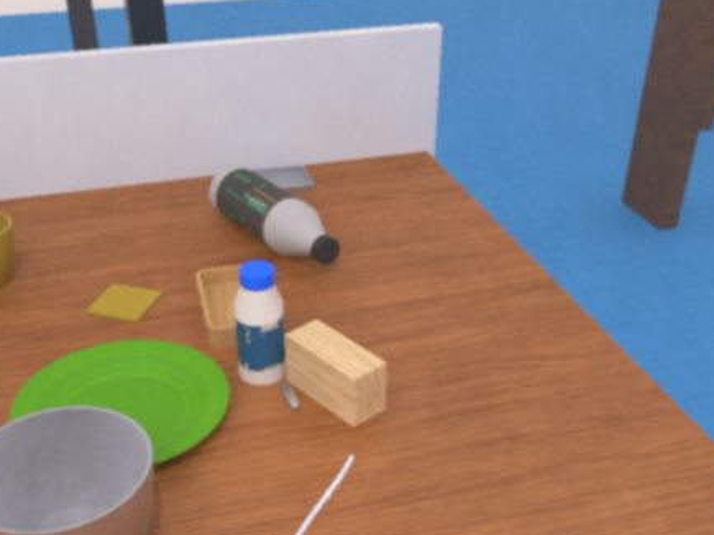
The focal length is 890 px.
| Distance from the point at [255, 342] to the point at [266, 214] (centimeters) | 24.5 |
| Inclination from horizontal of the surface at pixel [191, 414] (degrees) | 22 |
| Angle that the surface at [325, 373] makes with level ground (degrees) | 89 |
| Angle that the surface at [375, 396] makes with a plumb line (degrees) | 0 |
